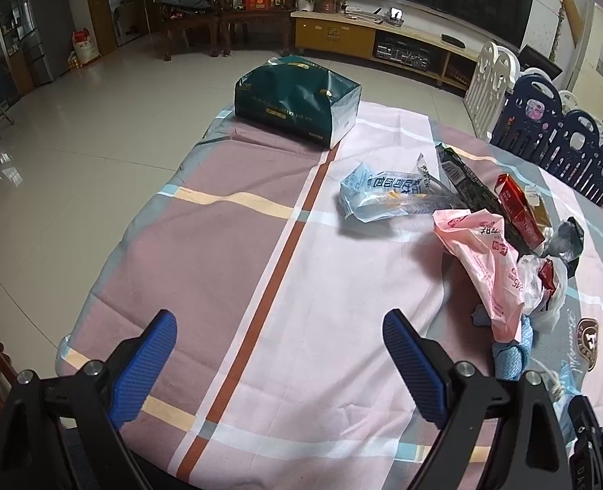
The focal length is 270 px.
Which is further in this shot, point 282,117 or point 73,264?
point 73,264

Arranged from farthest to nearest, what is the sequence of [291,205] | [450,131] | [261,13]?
[261,13] → [450,131] → [291,205]

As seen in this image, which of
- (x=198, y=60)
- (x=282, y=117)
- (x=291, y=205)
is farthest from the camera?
(x=198, y=60)

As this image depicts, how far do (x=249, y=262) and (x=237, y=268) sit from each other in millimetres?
11

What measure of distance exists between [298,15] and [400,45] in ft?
2.65

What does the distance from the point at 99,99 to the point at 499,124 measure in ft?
9.13

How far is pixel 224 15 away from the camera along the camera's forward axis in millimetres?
1567

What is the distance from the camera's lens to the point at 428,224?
269 millimetres

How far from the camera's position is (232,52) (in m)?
1.93

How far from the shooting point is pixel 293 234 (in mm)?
253

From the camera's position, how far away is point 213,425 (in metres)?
0.15

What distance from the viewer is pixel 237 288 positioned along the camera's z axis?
0.22 meters

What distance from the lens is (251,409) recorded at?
16.4cm

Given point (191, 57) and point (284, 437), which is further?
point (191, 57)

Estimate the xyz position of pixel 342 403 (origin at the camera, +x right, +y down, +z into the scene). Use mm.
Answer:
(31, 111, 168)

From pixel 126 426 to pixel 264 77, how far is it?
41.1cm

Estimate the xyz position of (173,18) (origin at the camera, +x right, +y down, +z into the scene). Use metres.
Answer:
(-1.083, -2.026, 1.594)

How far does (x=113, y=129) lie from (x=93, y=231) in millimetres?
799

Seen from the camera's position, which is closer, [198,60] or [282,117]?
[282,117]

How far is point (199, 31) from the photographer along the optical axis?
193.3cm

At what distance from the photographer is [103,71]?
1.96m

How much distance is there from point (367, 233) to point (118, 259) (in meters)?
0.24

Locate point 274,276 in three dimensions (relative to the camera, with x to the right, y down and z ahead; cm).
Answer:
(-2.2, 2.6, 22.6)
